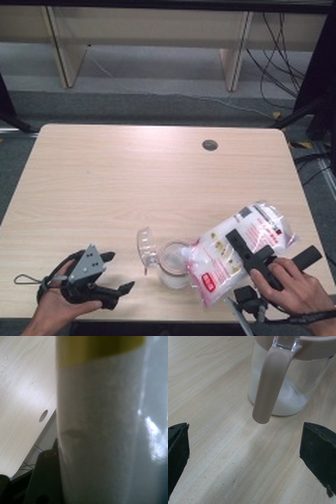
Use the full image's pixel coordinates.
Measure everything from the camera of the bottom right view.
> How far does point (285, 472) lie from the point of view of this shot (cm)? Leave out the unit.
15.2
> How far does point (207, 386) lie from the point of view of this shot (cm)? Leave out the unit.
21.5
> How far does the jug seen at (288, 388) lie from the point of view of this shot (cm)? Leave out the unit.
16.1
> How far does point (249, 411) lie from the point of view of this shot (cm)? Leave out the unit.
19.6
